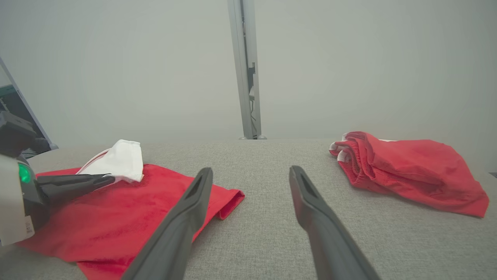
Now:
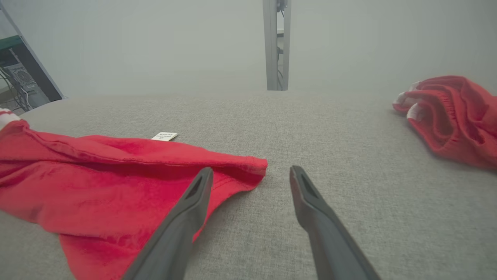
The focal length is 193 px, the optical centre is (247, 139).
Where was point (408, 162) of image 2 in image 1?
[334, 193]
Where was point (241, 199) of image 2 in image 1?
[216, 227]
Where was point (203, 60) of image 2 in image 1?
[187, 111]
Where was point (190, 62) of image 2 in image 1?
[175, 113]
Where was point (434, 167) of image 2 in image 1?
[351, 196]
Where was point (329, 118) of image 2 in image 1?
[284, 162]
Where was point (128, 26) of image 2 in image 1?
[121, 84]
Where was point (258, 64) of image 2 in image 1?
[235, 114]
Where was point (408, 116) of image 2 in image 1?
[338, 159]
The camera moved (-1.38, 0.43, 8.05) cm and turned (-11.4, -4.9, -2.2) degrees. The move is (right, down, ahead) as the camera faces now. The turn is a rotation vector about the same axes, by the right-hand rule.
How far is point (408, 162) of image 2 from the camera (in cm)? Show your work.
Match in image 1: (334, 193)
Lens distortion: too large to triangulate
Depth ≈ 17.6 cm
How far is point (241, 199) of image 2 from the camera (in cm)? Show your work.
Match in image 1: (216, 227)
Lens distortion: small
Without the rotation = (216, 227) rotated by (11.4, 4.9, 2.2) degrees = (232, 182)
Shift in y = 182 - 199 = -17 px
Pixels from centre = 182 - 139 = 43 px
Depth = (focal length * move down - pixels from centre * move ahead) / shift = (193 * 0.43 - 43 * 8.05) / (-17) = (82.99 - 346.15) / (-17) = -263.16 / (-17) = 15.5 cm
